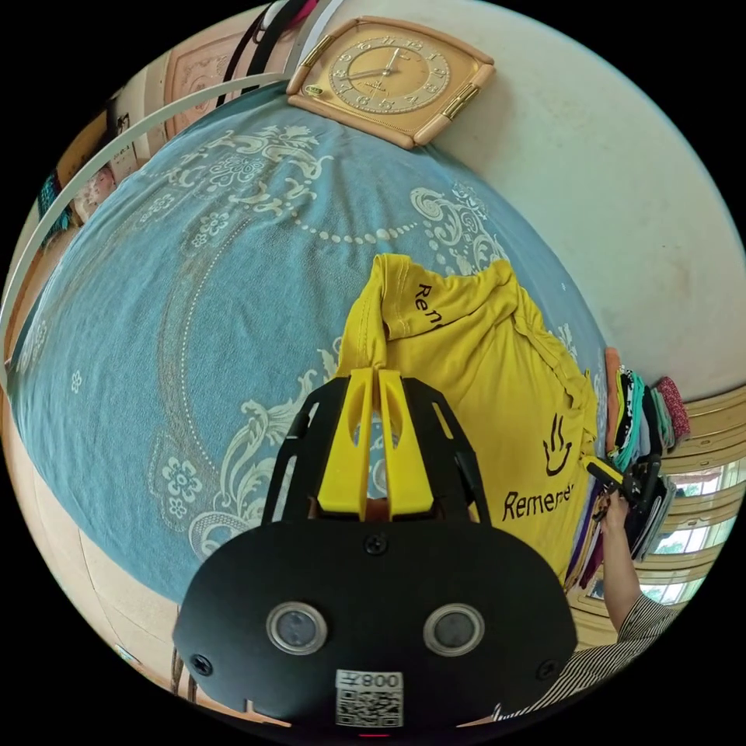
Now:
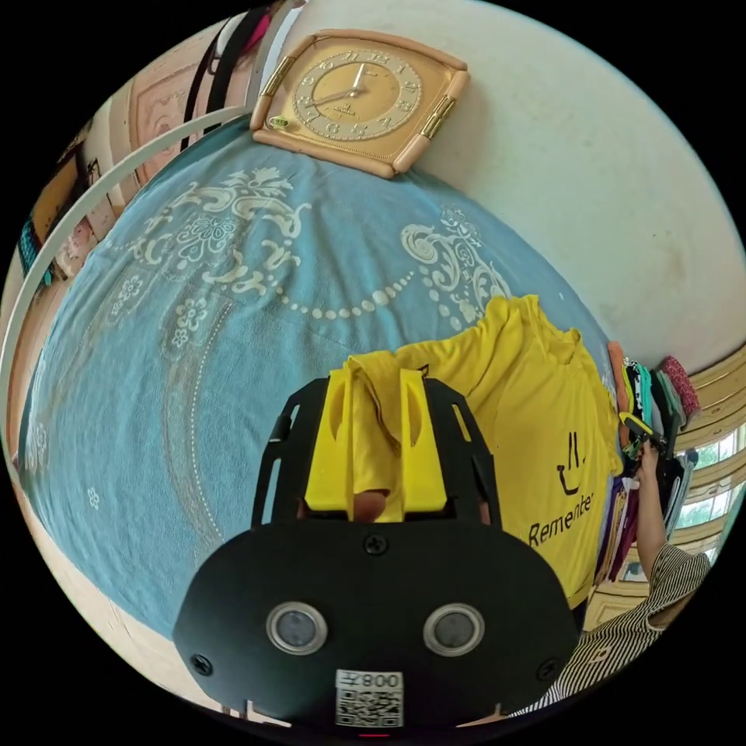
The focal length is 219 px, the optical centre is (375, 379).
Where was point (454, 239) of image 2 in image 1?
[462, 208]
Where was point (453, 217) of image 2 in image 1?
[464, 191]
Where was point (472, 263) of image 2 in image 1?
[476, 231]
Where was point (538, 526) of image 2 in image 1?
[515, 495]
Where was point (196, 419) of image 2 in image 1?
[198, 303]
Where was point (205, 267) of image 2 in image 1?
[232, 191]
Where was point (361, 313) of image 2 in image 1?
[363, 242]
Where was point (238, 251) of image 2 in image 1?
[263, 182]
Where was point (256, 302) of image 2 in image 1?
[272, 219]
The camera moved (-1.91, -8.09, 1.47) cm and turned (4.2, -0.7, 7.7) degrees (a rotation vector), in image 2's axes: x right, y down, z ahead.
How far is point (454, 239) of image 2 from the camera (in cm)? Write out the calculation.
Match in image 1: (462, 208)
Lens distortion: too large to triangulate
Depth ≈ 38.3 cm
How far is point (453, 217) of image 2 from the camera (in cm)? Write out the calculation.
Match in image 1: (464, 191)
Lens distortion: too large to triangulate
Depth ≈ 40.7 cm
